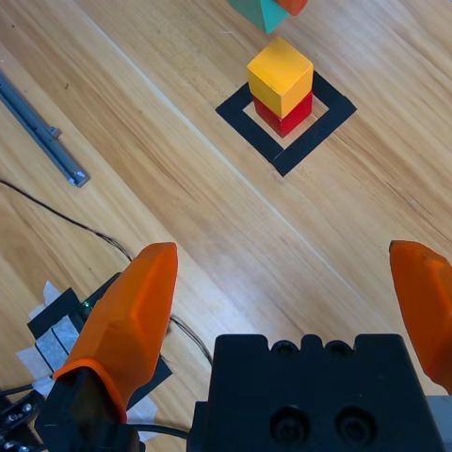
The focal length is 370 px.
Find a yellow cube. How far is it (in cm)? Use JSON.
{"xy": [281, 72], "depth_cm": 29.7}
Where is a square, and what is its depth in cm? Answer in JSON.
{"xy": [284, 159], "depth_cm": 36.8}
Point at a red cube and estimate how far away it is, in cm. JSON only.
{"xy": [282, 126], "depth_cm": 34.9}
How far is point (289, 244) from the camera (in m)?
0.35
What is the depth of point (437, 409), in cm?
7.4
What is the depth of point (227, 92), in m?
0.38
